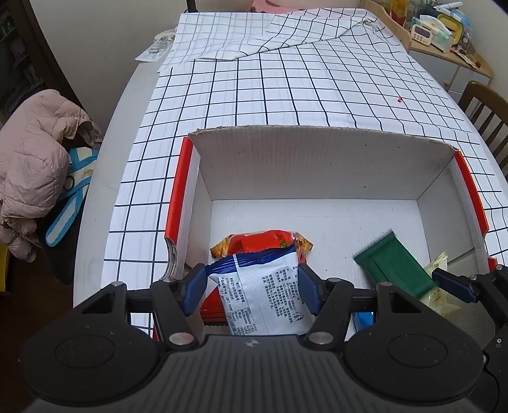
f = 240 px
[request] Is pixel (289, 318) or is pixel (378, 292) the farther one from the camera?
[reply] pixel (289, 318)
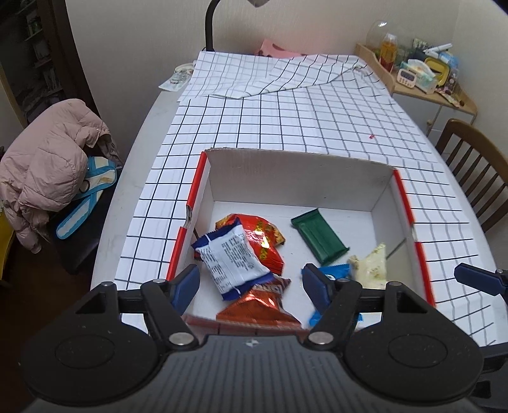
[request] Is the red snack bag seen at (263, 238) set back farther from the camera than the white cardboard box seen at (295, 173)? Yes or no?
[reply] no
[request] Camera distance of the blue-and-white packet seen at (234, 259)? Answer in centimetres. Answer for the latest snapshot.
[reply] 25.8 centimetres
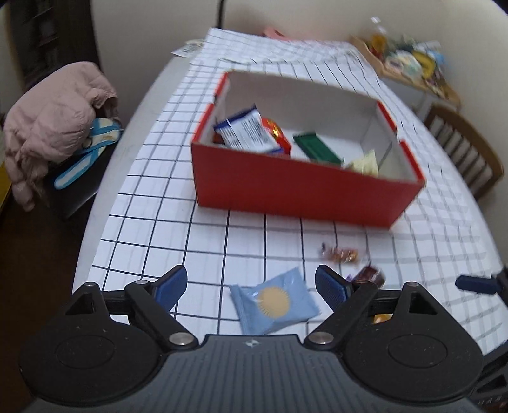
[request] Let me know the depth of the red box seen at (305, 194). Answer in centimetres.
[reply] 27.1 centimetres
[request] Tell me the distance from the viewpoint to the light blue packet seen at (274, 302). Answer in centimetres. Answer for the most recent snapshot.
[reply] 23.2 centimetres
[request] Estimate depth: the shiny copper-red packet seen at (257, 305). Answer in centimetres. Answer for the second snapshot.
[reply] 23.4 centimetres
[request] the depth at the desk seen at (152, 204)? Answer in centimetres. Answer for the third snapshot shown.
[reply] 31.2 centimetres
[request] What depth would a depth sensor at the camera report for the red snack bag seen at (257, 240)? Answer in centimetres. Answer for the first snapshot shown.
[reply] 18.8 centimetres
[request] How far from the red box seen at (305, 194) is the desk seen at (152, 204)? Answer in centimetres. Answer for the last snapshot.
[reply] 20.3 centimetres
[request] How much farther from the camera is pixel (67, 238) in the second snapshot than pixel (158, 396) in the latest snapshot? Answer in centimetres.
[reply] 64.1 centimetres
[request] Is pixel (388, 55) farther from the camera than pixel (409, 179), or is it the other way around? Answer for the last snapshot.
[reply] pixel (388, 55)
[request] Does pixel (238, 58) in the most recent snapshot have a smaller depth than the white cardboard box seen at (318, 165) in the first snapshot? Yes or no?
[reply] no
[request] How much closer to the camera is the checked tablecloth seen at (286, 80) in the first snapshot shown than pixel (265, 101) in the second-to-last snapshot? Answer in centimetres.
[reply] 19.3 centimetres
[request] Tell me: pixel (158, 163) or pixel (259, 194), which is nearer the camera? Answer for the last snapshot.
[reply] pixel (259, 194)
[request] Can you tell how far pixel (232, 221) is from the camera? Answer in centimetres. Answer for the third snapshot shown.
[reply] 30.6 centimetres
